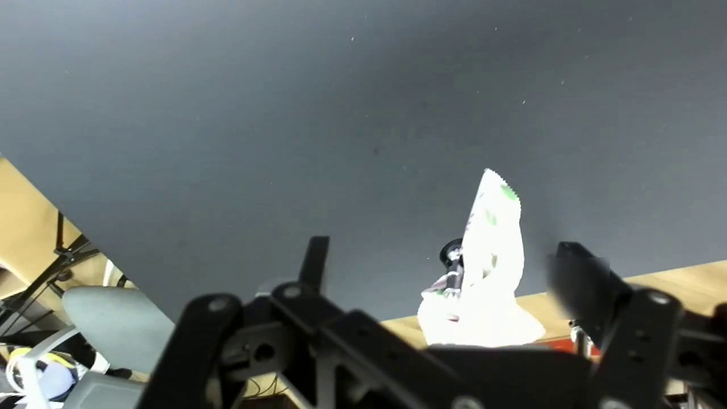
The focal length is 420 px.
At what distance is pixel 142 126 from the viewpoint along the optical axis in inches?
22.72

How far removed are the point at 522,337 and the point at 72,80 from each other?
61.6 cm

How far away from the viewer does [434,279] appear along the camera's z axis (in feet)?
2.29

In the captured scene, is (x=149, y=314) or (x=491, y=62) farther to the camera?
(x=149, y=314)

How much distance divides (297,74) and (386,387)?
18.96 inches

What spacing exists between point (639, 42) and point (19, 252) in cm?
187.7

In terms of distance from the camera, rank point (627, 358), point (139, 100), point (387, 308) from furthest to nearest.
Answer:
point (387, 308) > point (139, 100) > point (627, 358)

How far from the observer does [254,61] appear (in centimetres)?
50.4

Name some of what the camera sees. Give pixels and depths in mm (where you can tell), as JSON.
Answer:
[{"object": "hanger", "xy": [452, 261]}, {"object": "cloth", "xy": [491, 273], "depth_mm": 345}]

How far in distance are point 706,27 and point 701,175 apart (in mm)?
195

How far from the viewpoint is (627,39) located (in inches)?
17.68

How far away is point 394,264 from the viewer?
68.8cm

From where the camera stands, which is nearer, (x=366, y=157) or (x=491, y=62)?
(x=491, y=62)

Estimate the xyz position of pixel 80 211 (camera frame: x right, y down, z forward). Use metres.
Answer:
(-0.470, 0.008, 0.686)

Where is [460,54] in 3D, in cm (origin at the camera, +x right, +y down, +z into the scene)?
(10.8, -17.3, 47.6)

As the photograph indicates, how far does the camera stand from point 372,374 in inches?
3.14

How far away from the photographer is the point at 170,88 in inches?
21.15

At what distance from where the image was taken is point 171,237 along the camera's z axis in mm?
704
